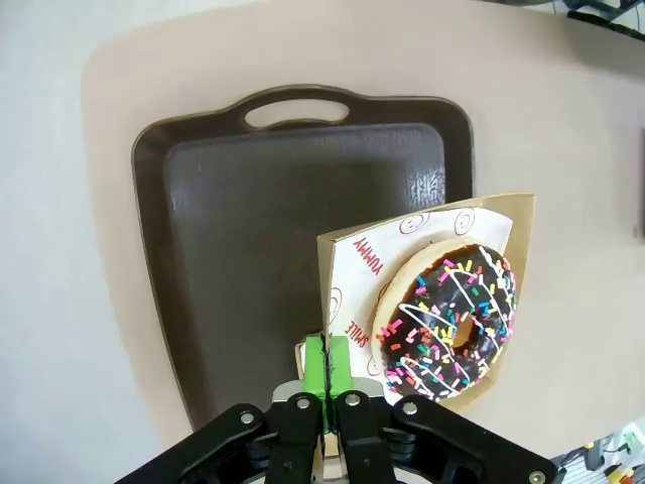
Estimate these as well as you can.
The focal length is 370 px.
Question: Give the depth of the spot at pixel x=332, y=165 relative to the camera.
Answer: About 305 mm

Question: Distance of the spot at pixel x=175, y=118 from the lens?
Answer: About 274 mm

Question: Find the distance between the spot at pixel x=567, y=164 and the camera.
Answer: About 306 mm

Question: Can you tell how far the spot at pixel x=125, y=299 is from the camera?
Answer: About 336 mm

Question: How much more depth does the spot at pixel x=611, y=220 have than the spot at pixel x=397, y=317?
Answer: About 164 mm

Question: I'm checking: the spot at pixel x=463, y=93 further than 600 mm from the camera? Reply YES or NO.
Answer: NO

